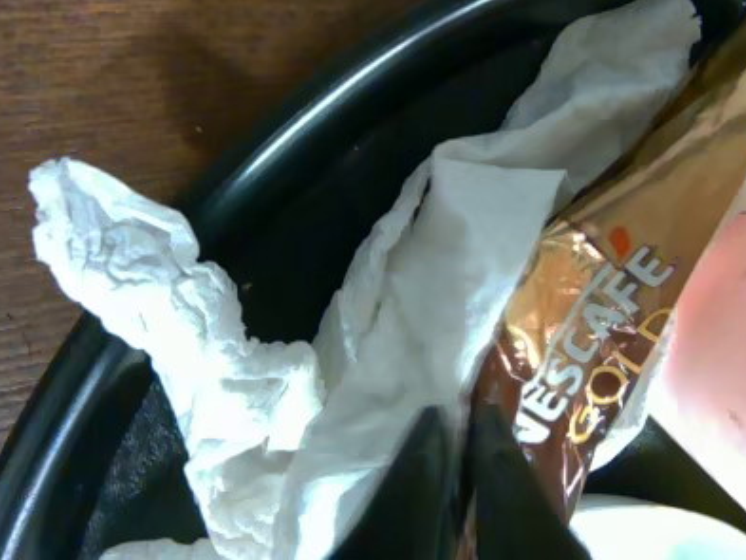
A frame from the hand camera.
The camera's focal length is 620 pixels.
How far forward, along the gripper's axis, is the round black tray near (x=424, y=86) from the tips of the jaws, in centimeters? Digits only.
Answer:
5.6
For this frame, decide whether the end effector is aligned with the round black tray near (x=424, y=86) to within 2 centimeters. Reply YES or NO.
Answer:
NO
